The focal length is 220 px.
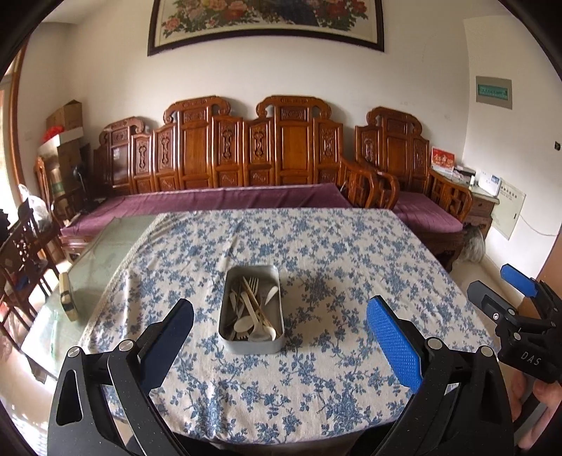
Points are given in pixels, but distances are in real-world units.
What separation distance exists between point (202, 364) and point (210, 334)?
0.240 feet

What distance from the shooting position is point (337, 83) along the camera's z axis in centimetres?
122.9

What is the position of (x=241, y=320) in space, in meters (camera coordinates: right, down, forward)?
(-0.083, 0.171, 0.425)

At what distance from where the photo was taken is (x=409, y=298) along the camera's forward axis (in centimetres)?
48.6

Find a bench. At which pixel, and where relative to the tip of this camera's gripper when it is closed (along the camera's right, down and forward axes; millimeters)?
(224, 164), offset (-390, -554, 1286)

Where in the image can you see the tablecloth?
(334, 266)

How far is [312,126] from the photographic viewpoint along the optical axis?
4.417 ft

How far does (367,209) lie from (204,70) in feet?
4.749

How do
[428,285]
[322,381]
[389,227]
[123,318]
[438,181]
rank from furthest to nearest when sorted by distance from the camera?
[438,181] → [389,227] → [428,285] → [123,318] → [322,381]

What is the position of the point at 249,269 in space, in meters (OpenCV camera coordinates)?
(-0.076, 0.076, 0.522)

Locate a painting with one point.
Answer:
(266, 17)

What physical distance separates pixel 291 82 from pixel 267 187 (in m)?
0.797

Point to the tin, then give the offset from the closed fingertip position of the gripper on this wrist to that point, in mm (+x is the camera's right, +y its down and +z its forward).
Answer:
(251,342), offset (-51, 147, 215)

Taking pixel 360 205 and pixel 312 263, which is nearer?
pixel 312 263

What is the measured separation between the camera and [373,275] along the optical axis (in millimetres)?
568

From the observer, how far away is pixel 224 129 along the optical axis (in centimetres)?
133.2

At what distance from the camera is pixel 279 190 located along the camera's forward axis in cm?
137.7

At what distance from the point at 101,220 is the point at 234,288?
4.009 ft

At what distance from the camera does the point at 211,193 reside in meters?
1.358

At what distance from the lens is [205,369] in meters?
0.338

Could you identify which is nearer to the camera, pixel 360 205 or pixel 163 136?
pixel 360 205
